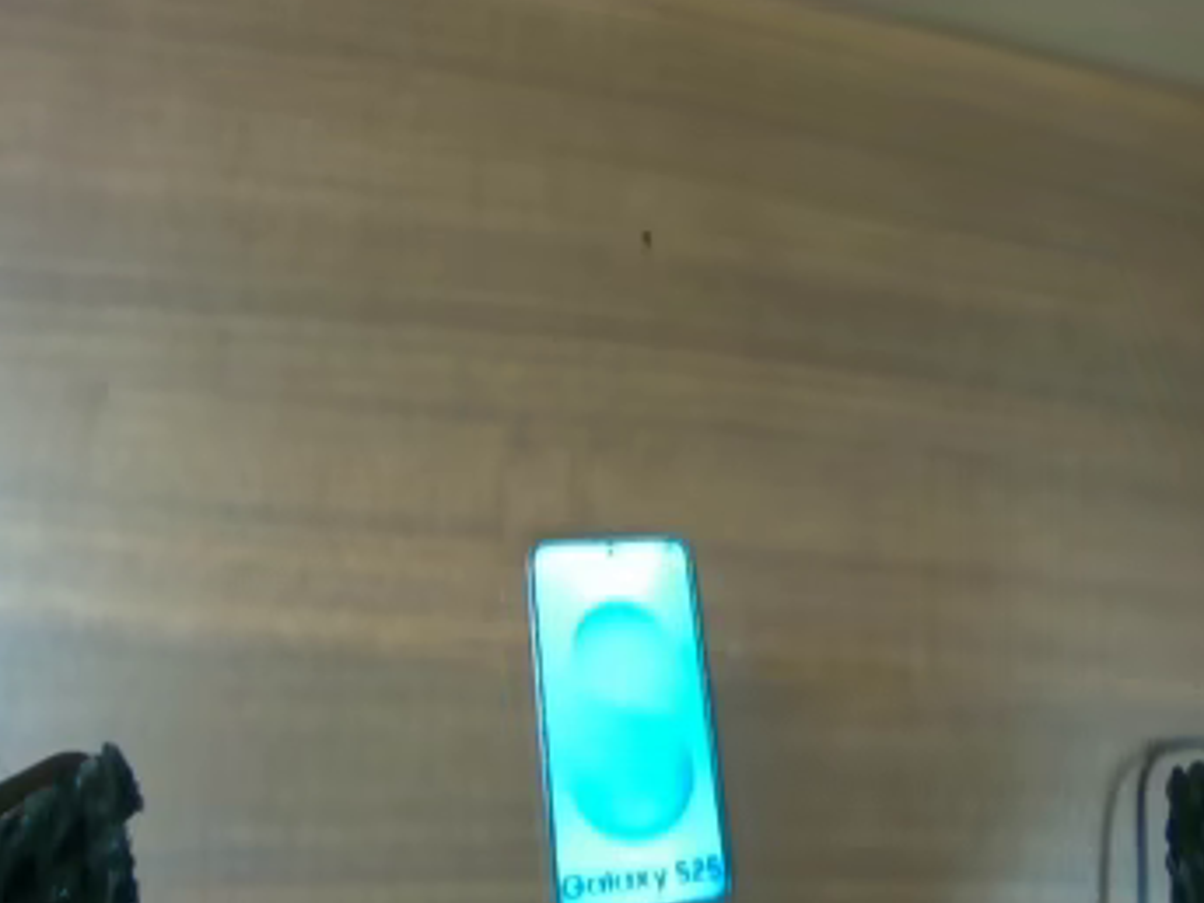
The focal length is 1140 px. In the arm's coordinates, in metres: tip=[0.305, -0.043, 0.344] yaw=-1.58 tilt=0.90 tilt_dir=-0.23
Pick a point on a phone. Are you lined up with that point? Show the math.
Phone: pixel (624, 722)
Spot straight below the gripper: (396, 889)
Offset right in the image ≈ 0.082 m
Offset up in the image ≈ 0.064 m
Image right, in the arm's axes = (cos(yaw), sin(yaw)) = (cos(-1.58), sin(-1.58)) = (-0.009, -1.000)
Image up, in the arm's axes = (-sin(yaw), cos(yaw)) = (1.000, -0.009)
Move = offset right · image right + offset up · image up = 0.082 · (-0.009, -1.000) + 0.064 · (1.000, -0.009) = (0.063, -0.083) m
Target = tip + move = (0.305, -0.043) + (0.063, -0.083) = (0.368, -0.126) m
Length of the move = √(0.063² + (-0.083)²) = 0.104 m
Lined up (within 0.02 m)? 0.104 ≥ 0.02, so no
